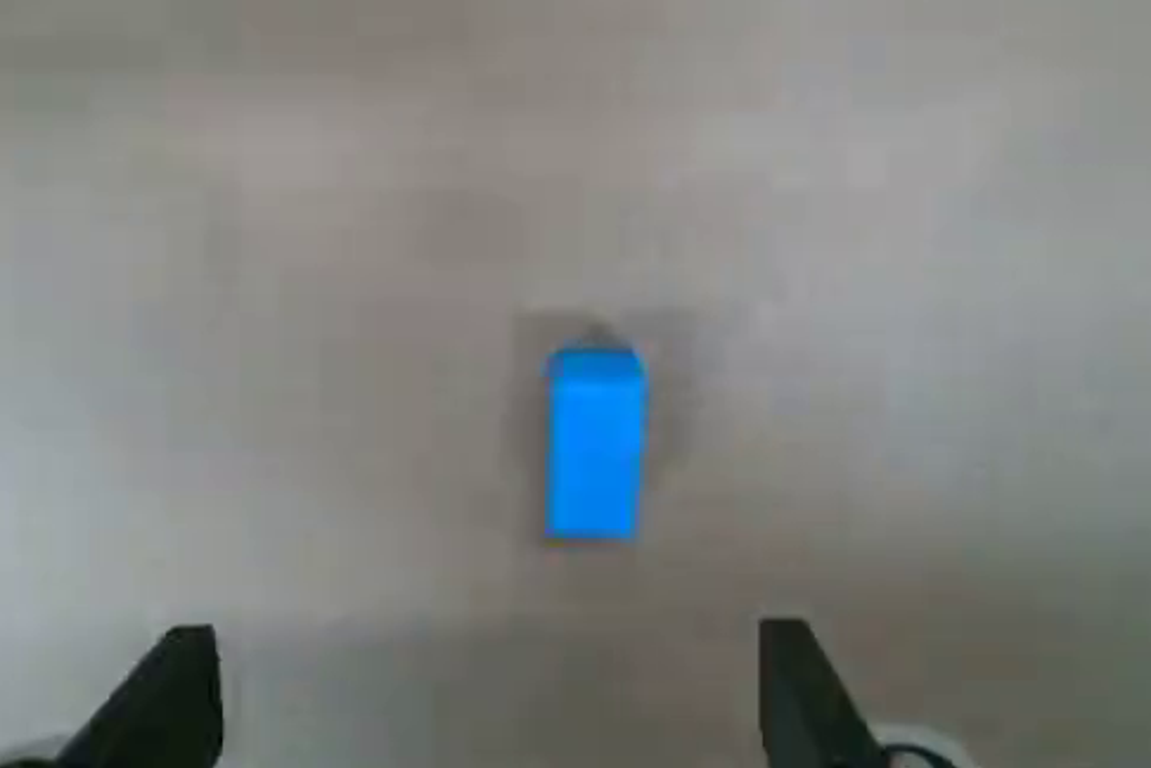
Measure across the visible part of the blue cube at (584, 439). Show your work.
Real size ≈ 2.2 cm
Endpoints: (548, 438), (645, 441)
Size in pixels = √((645 - 548)² + (441 - 438)²) = 97 px
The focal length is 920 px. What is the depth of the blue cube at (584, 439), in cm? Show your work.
Distance = focal length · real size / size in pixels = 920 · 2.2 / 97 = 20.9 cm
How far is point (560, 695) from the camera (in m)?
0.258
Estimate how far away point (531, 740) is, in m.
0.262
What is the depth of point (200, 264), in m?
0.216
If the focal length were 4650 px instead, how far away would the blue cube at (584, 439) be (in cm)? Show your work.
Distance = focal length · real size / size in pixels = 4650 · 2.2 / 97 = 105.5 cm
